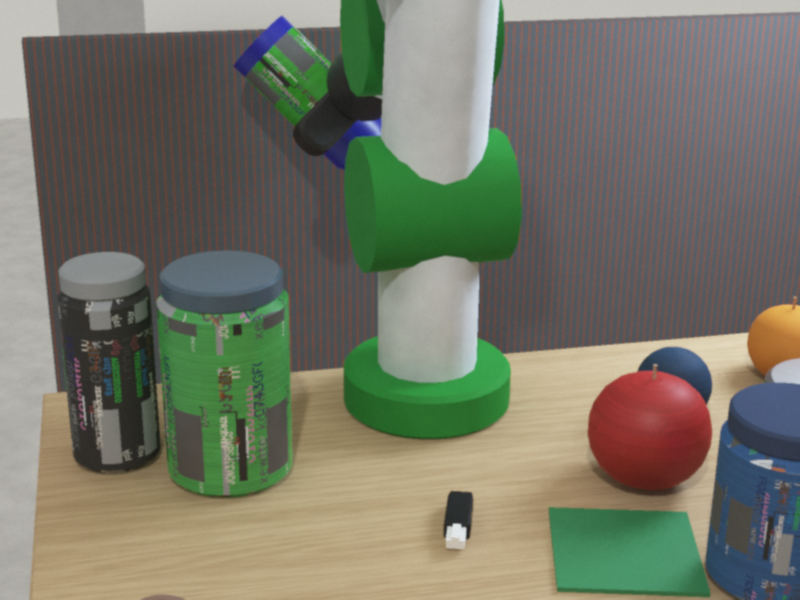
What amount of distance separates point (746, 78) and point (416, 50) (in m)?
0.667

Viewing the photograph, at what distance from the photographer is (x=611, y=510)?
85.7 cm

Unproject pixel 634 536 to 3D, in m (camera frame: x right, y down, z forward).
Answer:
(0.149, 0.150, 0.828)

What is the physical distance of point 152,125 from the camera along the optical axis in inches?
50.69

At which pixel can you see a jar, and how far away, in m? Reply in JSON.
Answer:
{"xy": [225, 372], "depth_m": 0.831}

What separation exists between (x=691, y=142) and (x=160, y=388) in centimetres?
68.7

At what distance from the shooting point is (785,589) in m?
0.750

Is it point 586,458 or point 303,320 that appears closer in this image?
point 586,458

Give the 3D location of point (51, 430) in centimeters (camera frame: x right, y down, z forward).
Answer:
(-25.5, 9.6, 95.8)

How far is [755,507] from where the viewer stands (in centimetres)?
73.9

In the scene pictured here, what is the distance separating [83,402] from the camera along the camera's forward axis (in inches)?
34.49

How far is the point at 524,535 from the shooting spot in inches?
32.84

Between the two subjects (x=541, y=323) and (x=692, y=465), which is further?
(x=541, y=323)

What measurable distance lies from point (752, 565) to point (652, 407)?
0.440 feet

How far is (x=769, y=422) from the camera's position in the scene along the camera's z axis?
0.734m

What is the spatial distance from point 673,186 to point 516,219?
1.881 ft

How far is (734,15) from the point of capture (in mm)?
1389
